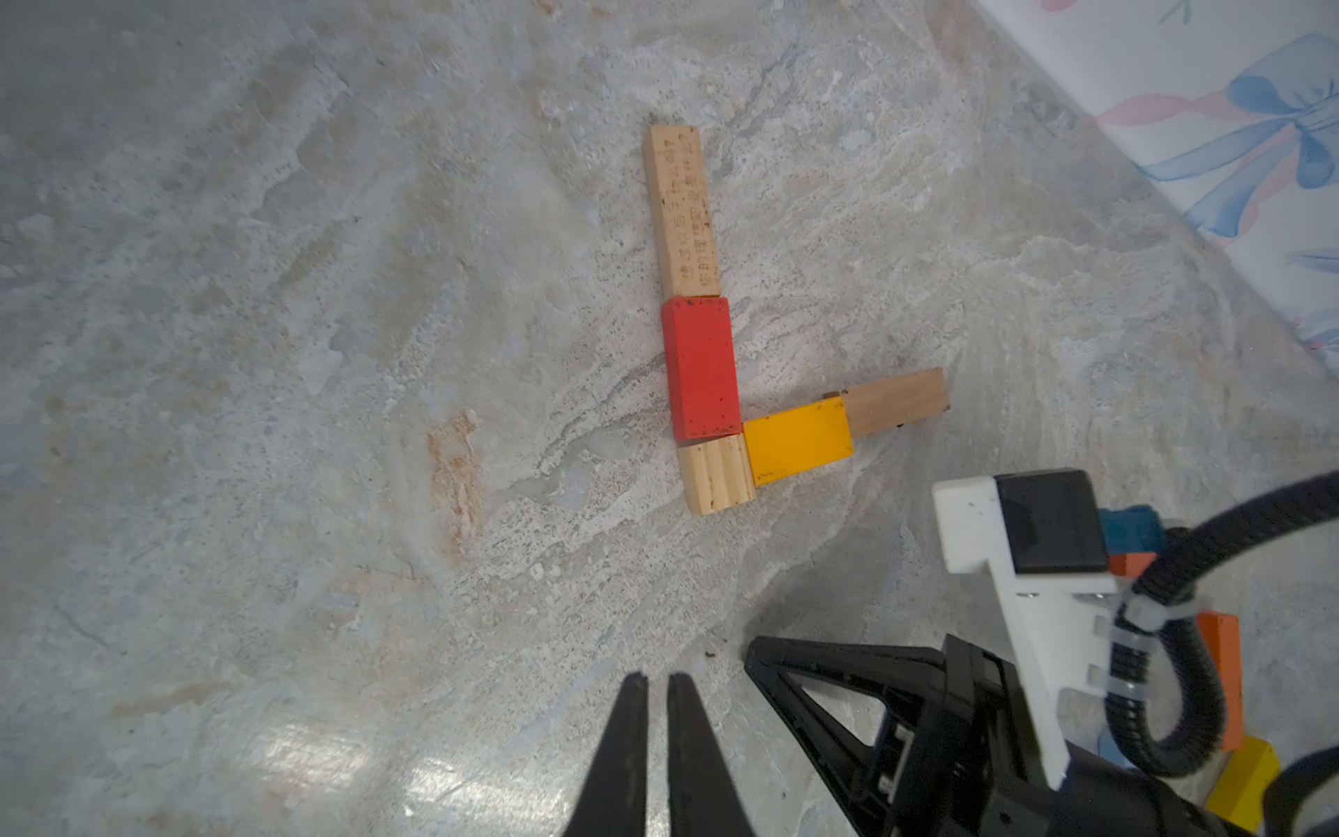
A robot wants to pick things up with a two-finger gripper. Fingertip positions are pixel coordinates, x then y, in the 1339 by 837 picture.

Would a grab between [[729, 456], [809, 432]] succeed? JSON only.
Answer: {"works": false, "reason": "too_narrow"}

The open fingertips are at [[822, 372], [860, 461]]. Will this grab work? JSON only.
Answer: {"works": true}

